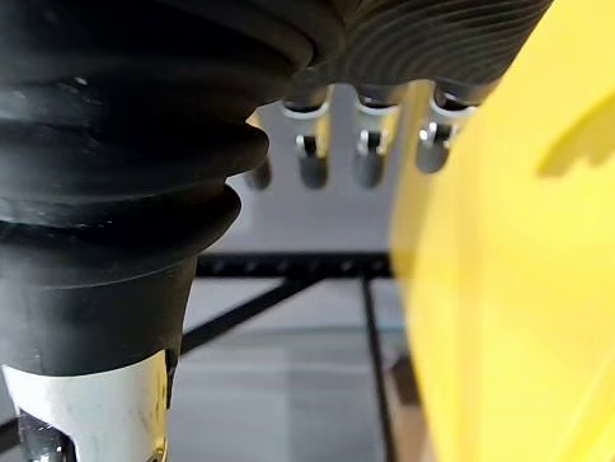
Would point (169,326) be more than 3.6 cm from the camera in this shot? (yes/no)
Yes.
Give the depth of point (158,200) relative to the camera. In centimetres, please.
6.2 cm.
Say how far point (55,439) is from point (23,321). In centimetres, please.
4.1 cm.
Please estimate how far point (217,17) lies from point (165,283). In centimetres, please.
4.6 cm.
